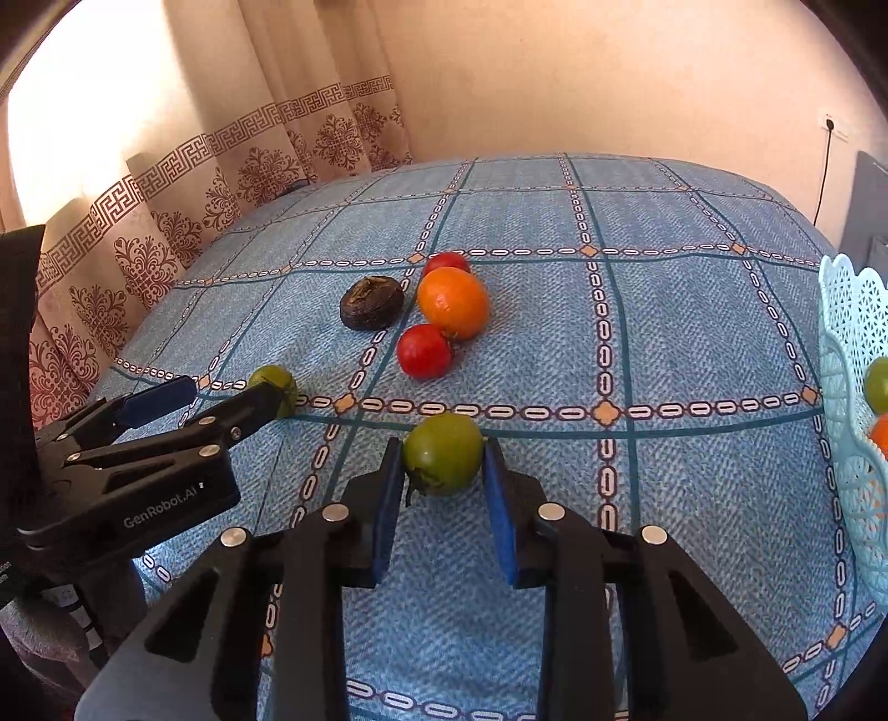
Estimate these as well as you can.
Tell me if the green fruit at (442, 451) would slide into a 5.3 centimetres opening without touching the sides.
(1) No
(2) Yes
(2) Yes
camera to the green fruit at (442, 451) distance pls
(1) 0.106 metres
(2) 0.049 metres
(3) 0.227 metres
(1) 0.106 metres
